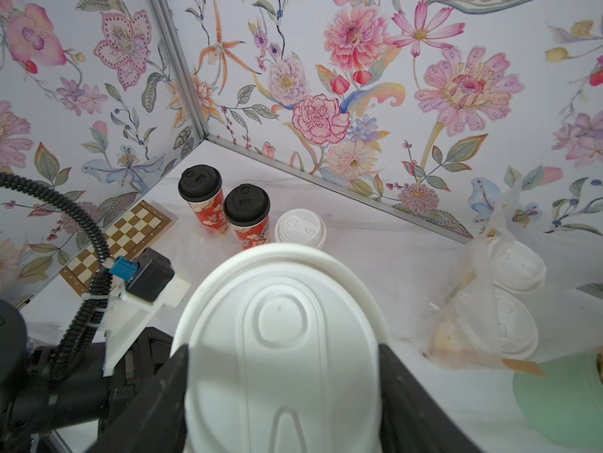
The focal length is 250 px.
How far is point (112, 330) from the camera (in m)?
0.210
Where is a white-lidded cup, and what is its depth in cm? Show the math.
Pixel: (301, 225)
Opposite edges: (277, 223), (326, 231)
Size in the image = √((326 - 277)² + (231 - 223)²) = 50 px
Actual size ≈ 8.5 cm
Distance = focal length × actual size / size in the image = 250 × 8.5 / 50 = 42.5 cm
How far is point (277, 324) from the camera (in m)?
0.086
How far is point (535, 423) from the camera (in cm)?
40.1
